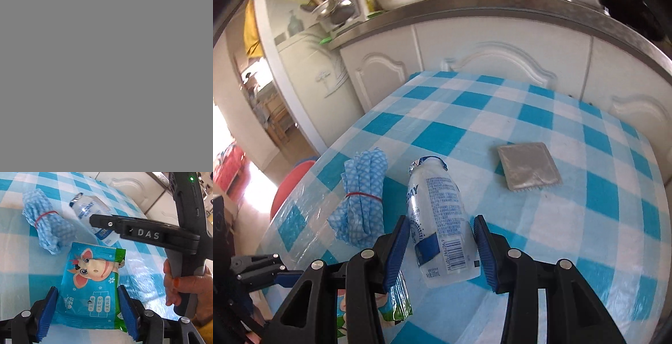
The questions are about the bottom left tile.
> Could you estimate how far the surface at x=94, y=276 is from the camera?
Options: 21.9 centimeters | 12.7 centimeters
12.7 centimeters
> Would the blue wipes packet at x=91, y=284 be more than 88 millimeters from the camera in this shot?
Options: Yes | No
Yes
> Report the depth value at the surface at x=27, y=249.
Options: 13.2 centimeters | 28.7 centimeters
13.2 centimeters
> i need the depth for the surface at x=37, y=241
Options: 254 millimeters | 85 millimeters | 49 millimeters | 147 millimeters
147 millimeters
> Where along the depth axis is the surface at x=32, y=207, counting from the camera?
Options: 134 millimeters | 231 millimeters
134 millimeters
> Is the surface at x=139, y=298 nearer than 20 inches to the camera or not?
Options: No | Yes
Yes
